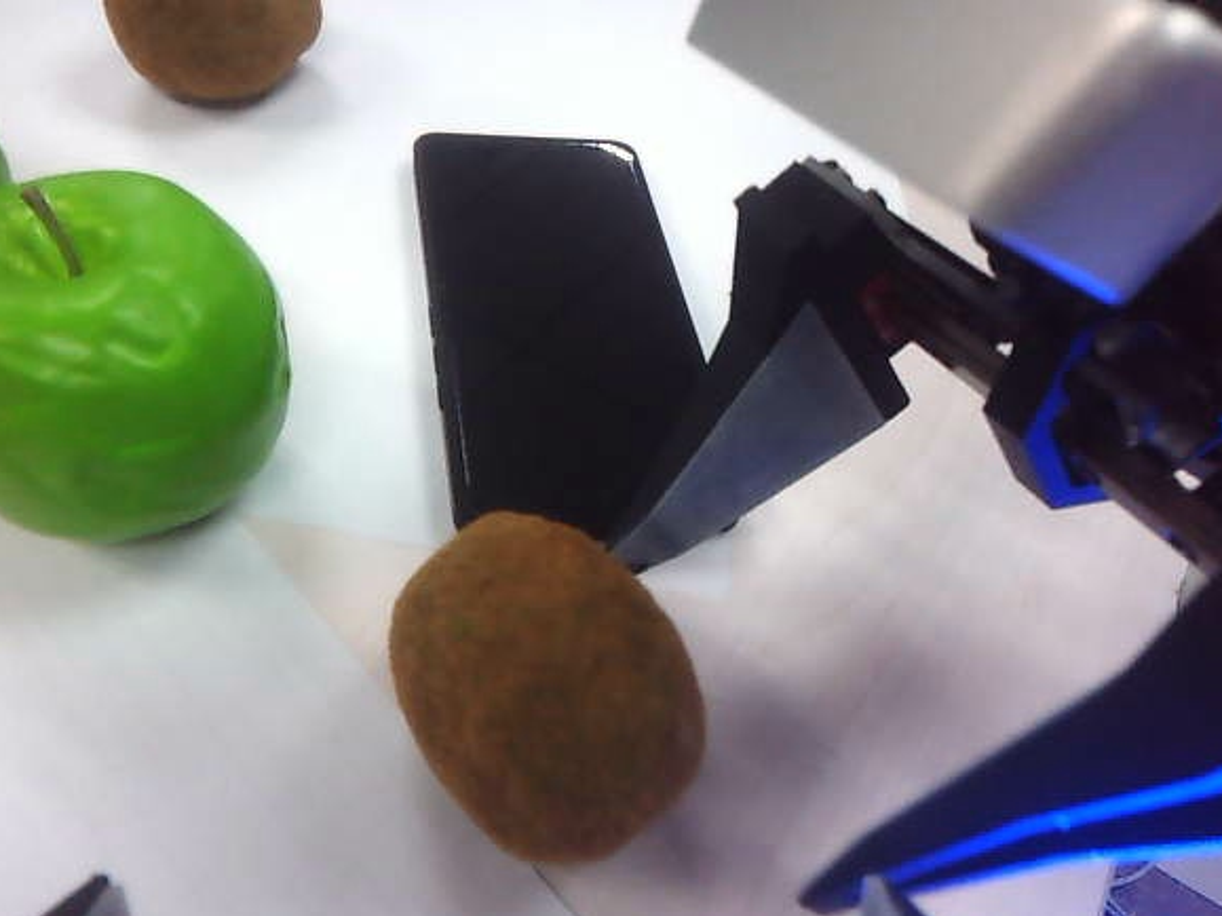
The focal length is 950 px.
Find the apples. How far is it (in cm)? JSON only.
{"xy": [87, 349], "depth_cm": 18.2}
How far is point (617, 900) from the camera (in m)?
0.20
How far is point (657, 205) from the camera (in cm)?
34.5
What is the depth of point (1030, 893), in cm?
21.6
